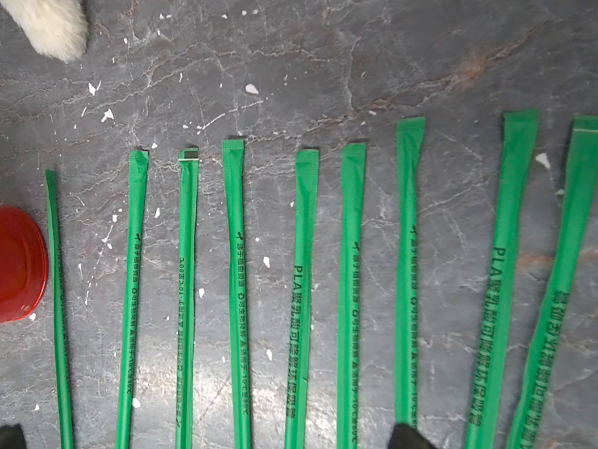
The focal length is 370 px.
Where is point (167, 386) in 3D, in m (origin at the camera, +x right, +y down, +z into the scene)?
(-0.095, 0.109, 0.254)

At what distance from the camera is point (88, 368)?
0.860 ft

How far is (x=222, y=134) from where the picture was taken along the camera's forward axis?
0.807 ft

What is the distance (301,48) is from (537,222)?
15.6 centimetres

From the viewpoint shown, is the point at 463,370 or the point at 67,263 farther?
the point at 67,263

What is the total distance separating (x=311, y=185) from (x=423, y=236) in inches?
2.67

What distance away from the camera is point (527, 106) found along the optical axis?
8.93 inches

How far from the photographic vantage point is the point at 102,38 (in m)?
0.256

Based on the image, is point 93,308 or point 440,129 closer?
point 440,129

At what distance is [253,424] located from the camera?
0.247 m

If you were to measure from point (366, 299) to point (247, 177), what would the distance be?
3.98 inches

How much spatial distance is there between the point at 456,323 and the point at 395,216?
6.3 centimetres

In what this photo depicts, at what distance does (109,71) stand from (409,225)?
0.228m

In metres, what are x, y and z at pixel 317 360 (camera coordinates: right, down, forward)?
(0.009, 0.079, 0.241)

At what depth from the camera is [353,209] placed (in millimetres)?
235

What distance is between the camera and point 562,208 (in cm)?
22.5

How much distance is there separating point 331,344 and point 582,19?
0.659 feet

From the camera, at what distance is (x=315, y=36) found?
0.238 meters

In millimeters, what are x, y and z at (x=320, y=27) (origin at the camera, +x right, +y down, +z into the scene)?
(10, -111, 238)

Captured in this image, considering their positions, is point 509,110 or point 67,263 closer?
point 509,110

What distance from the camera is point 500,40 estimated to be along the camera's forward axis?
0.227m
